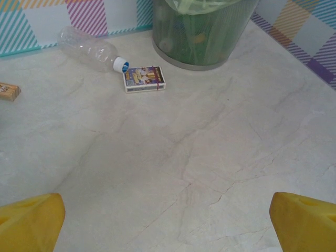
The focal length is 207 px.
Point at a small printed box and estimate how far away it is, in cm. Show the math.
Position in the image: (144, 78)
Edge pixels: (124, 81), (163, 77)
Apparent size = sqrt((163 - 124)**2 + (81 - 77)**2) = 39 px
Real size ~ 8.7 cm
Depth = focal length * real size / apparent size = 207 * 8.7 / 39 = 46.2 cm
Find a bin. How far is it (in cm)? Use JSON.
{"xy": [204, 37], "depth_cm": 42.5}
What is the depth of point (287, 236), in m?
0.082
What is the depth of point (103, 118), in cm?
40.1
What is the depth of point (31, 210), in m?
0.073
